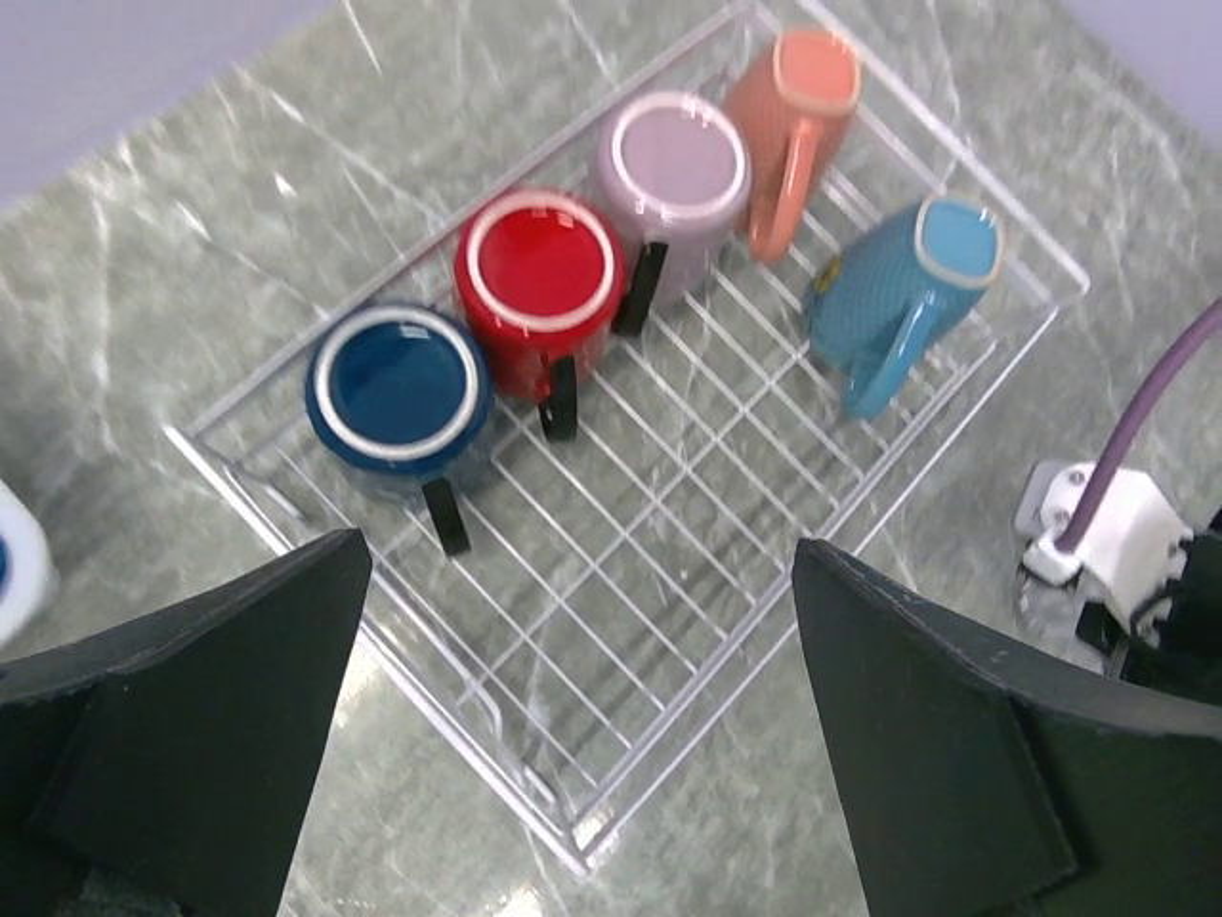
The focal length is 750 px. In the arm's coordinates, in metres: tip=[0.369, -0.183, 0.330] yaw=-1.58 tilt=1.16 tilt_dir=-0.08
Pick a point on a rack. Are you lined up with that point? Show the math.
Rack: pixel (613, 610)
Where the gripper would land, going straight down: (518, 630)
Offset right in the picture ≈ 0.057 m
Offset up in the picture ≈ 0.013 m
Picture right, in the arm's axes = (cos(yaw), sin(yaw)) = (cos(-1.58), sin(-1.58)) = (-0.009, -1.000)
Picture up, in the arm's axes = (-sin(yaw), cos(yaw)) = (1.000, -0.009)
Move = offset right · picture right + offset up · picture up = 0.057 · (-0.009, -1.000) + 0.013 · (1.000, -0.009) = (0.012, -0.057) m
Target = tip + move = (0.369, -0.183) + (0.012, -0.057) = (0.381, -0.240) m
Distance to move = √(0.012² + (-0.057)²) = 0.058 m
Lined up (within 0.02 m)? 0.058 ≥ 0.02, so no
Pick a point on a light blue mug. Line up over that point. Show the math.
Light blue mug: pixel (902, 285)
Where the gripper would land, going straight down: (518, 630)
Offset right in the picture ≈ 0.185 m
Offset up in the picture ≈ 0.171 m
Picture right, in the arm's axes = (cos(yaw), sin(yaw)) = (cos(-1.58), sin(-1.58)) = (-0.009, -1.000)
Picture up, in the arm's axes = (-sin(yaw), cos(yaw)) = (1.000, -0.009)
Move = offset right · picture right + offset up · picture up = 0.185 · (-0.009, -1.000) + 0.171 · (1.000, -0.009) = (0.169, -0.187) m
Target = tip + move = (0.369, -0.183) + (0.169, -0.187) = (0.538, -0.370) m
Distance to move = √(0.169² + (-0.187)²) = 0.252 m
Lined up to begin with (within 0.02 m)? 0.252 ≥ 0.02, so no
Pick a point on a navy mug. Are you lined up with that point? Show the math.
Navy mug: pixel (396, 381)
Where the gripper would land, going straight down: (518, 630)
Offset right in the picture ≈ -0.065 m
Offset up in the picture ≈ 0.101 m
Picture right, in the arm's axes = (cos(yaw), sin(yaw)) = (cos(-1.58), sin(-1.58)) = (-0.009, -1.000)
Picture up, in the arm's axes = (-sin(yaw), cos(yaw)) = (1.000, -0.009)
Move = offset right · picture right + offset up · picture up = -0.065 · (-0.009, -1.000) + 0.101 · (1.000, -0.009) = (0.102, 0.064) m
Target = tip + move = (0.369, -0.183) + (0.102, 0.064) = (0.471, -0.119) m
Distance to move = √(0.102² + 0.064²) = 0.120 m
Lined up (within 0.02 m)? 0.120 ≥ 0.02, so no
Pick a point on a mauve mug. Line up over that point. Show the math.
Mauve mug: pixel (673, 170)
Where the gripper would land, going straight down: (518, 630)
Offset right in the picture ≈ 0.063 m
Offset up in the picture ≈ 0.222 m
Picture right, in the arm's axes = (cos(yaw), sin(yaw)) = (cos(-1.58), sin(-1.58)) = (-0.009, -1.000)
Picture up, in the arm's axes = (-sin(yaw), cos(yaw)) = (1.000, -0.009)
Move = offset right · picture right + offset up · picture up = 0.063 · (-0.009, -1.000) + 0.222 · (1.000, -0.009) = (0.221, -0.065) m
Target = tip + move = (0.369, -0.183) + (0.221, -0.065) = (0.590, -0.248) m
Distance to move = √(0.221² + (-0.065)²) = 0.230 m
Lined up to begin with (within 0.02 m)? 0.230 ≥ 0.02, so no
